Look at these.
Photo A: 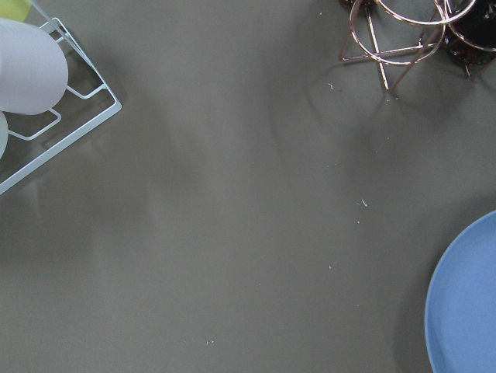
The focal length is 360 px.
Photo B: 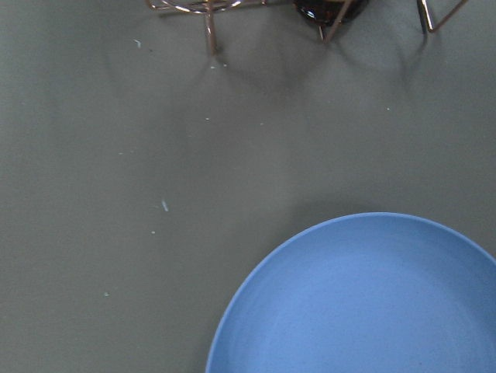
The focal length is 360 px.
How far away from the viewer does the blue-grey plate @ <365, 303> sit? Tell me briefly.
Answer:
Maybe 0.259 meters.
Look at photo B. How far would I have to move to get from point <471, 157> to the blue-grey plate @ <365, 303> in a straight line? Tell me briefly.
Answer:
Straight line: 0.140 meters.
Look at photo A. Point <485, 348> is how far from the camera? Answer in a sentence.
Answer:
I'd estimate 0.330 meters.
